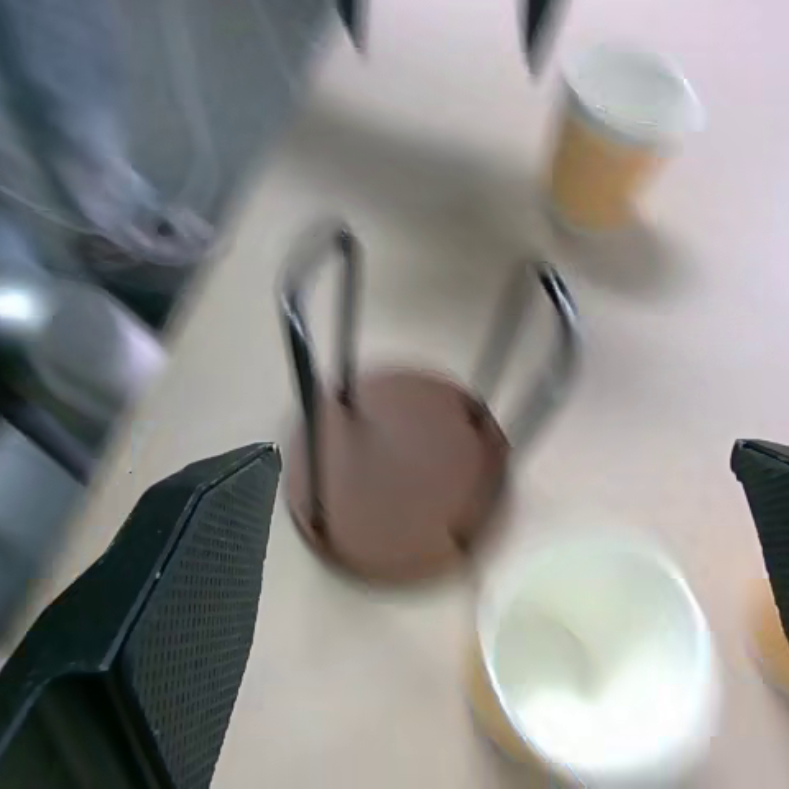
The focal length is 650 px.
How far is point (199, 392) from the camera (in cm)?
30.8
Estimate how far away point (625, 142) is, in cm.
33.9
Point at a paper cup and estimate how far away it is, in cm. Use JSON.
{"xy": [632, 107], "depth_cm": 37.0}
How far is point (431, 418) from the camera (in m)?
0.315
